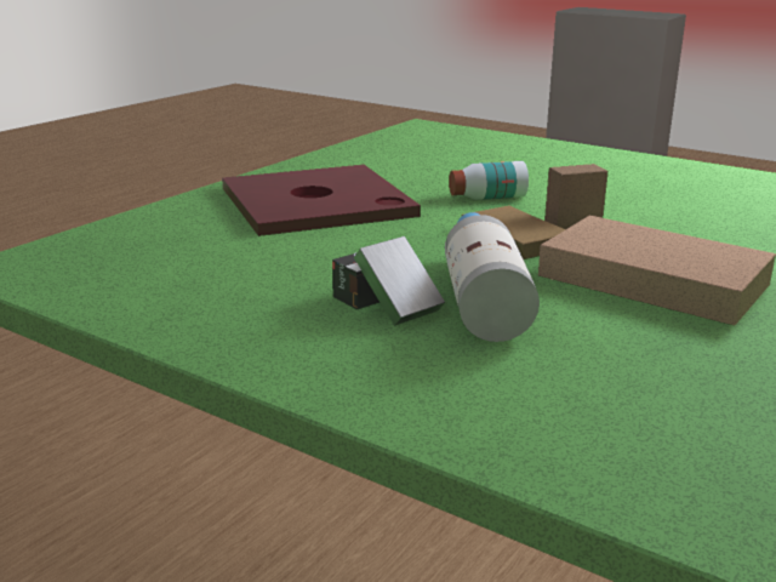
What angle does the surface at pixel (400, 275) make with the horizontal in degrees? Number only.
39
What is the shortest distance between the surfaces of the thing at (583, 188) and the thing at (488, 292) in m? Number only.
0.102
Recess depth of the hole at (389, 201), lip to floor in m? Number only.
0.004
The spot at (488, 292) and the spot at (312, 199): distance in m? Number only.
0.373
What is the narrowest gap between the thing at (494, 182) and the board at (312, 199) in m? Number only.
0.057
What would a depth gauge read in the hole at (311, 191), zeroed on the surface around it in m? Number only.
0.012
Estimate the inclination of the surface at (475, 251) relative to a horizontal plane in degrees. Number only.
27
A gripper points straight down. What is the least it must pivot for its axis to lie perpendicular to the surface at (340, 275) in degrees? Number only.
90
